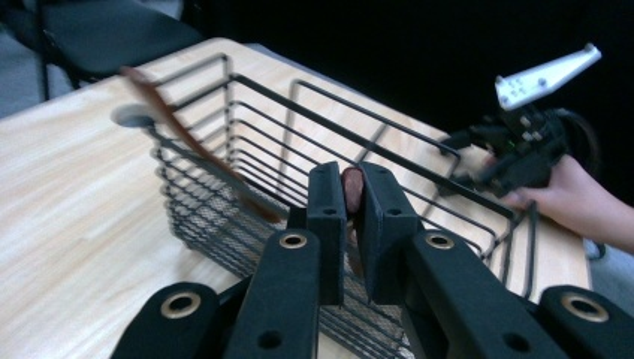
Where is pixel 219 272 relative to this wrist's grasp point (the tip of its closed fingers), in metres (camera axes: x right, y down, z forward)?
(-0.089, 0.068, 0.149)

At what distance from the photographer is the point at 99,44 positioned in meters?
0.781

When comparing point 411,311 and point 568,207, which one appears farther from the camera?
point 568,207

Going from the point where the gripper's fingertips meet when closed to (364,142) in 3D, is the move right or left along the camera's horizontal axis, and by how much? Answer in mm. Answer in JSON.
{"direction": "right", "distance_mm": 19}

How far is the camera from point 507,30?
0.937m

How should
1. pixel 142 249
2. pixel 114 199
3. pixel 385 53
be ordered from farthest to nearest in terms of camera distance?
pixel 385 53 → pixel 114 199 → pixel 142 249

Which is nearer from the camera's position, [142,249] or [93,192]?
[142,249]

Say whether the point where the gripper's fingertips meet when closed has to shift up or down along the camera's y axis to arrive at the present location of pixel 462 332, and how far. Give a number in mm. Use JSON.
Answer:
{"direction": "down", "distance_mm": 16}

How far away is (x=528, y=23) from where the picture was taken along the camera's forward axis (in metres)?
0.899

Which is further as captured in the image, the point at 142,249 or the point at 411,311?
the point at 142,249

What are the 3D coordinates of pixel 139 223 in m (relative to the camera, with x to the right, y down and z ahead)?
(-0.154, 0.038, 0.281)

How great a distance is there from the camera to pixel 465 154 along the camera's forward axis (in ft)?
1.442

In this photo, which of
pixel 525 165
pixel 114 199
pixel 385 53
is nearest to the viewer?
pixel 114 199

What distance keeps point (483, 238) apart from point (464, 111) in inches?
36.70

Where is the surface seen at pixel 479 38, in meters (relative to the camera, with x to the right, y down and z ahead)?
(0.497, -0.435, 0.990)

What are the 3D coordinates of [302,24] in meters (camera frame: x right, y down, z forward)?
(-0.059, -0.638, 1.330)

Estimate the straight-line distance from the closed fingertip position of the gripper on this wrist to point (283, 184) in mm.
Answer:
207

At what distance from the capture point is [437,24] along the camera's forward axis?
1037mm

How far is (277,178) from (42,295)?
21.0 cm

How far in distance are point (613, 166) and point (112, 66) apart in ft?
4.618

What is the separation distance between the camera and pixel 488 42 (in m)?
0.982

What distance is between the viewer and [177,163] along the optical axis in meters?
0.339

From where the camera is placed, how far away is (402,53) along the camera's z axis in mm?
1157

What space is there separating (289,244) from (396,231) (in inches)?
1.01

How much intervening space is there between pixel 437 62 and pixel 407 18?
17.6 cm

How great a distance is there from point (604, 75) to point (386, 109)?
78.9cm

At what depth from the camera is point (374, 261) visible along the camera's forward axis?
0.081 m
